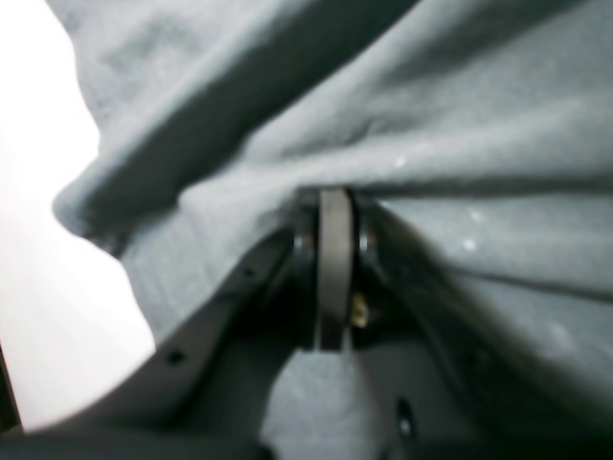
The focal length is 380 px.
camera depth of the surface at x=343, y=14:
0.107 m
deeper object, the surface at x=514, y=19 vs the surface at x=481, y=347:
the surface at x=514, y=19
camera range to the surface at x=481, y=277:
0.096 m
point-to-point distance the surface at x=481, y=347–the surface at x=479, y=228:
0.040 m
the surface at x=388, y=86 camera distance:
0.103 m
